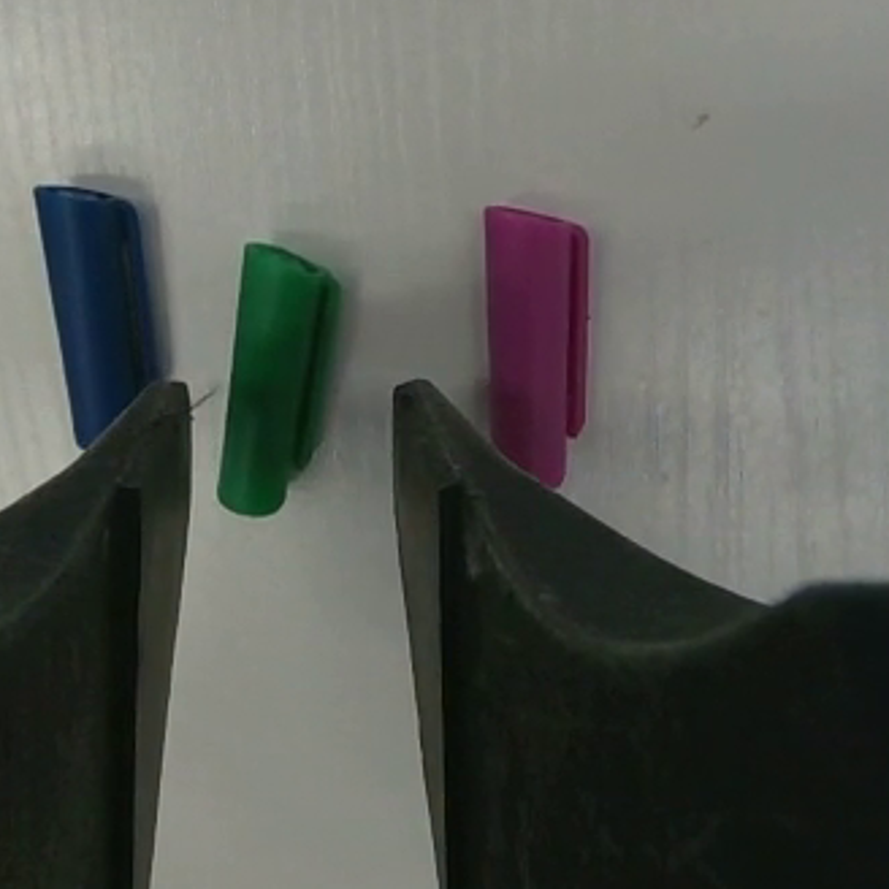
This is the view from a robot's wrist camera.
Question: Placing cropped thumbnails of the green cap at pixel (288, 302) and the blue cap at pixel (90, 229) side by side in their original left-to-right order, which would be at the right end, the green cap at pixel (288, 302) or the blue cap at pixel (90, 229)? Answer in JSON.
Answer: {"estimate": "the green cap"}

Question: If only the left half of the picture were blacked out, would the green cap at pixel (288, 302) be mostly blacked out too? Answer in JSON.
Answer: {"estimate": "yes"}

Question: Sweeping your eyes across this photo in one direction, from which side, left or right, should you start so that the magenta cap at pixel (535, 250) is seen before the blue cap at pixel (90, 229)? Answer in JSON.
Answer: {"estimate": "right"}

